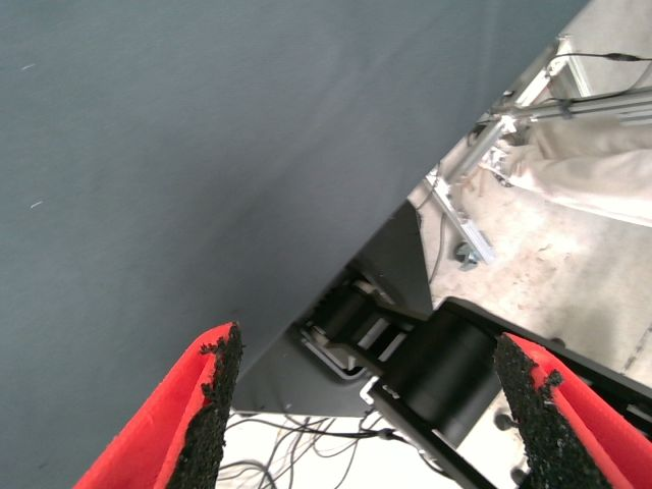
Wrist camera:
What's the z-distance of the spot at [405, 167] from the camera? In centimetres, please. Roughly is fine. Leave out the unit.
24
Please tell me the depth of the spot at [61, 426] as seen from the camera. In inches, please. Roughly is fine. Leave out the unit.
7
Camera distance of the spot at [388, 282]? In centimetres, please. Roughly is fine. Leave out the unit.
94
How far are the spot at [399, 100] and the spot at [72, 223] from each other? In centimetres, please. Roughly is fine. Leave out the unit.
18
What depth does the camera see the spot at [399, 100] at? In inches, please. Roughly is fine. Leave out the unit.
9
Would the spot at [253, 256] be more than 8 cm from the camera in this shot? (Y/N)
Y
